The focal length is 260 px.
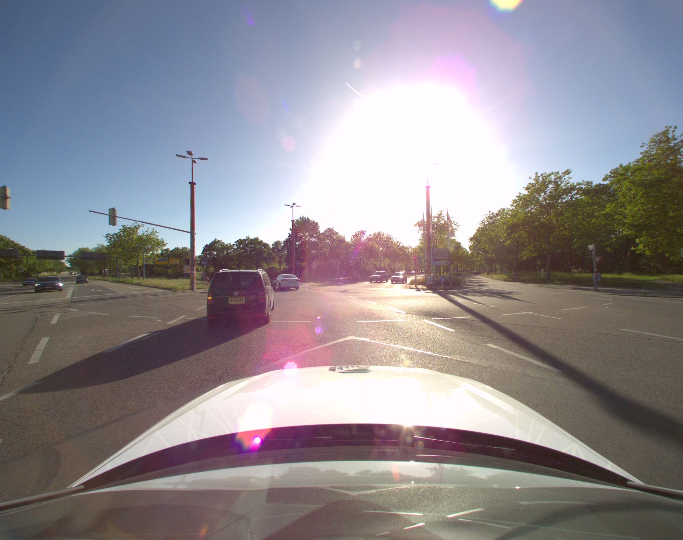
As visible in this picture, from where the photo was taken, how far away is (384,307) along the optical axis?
32.8 feet

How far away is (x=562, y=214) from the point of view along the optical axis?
30.8 meters

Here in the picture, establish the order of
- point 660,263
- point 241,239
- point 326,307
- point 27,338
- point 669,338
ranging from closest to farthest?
1. point 669,338
2. point 27,338
3. point 326,307
4. point 660,263
5. point 241,239

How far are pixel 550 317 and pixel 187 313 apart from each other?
12.1 meters

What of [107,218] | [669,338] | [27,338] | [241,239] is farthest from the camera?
[241,239]

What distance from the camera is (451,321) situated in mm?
7107

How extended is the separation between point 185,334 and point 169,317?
312 centimetres

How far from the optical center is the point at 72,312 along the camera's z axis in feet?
34.9

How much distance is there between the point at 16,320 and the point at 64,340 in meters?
5.95

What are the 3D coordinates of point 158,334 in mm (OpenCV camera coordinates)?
(-4645, 1610, 6310)

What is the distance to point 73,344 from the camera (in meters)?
5.60

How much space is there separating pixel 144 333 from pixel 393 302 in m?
8.98

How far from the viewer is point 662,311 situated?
28.2ft

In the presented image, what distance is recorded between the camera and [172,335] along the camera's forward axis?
6.14 metres

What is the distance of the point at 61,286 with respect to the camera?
27.6 meters

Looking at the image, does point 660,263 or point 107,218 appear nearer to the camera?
point 107,218

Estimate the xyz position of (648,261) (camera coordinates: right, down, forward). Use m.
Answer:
(45.75, -1.03, 38.75)

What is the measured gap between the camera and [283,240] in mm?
59759

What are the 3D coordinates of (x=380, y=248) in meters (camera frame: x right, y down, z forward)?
(9.50, -5.41, 70.74)

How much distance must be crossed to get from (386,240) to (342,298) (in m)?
60.4

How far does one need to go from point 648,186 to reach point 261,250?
222 ft

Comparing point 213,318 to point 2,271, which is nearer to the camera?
point 213,318
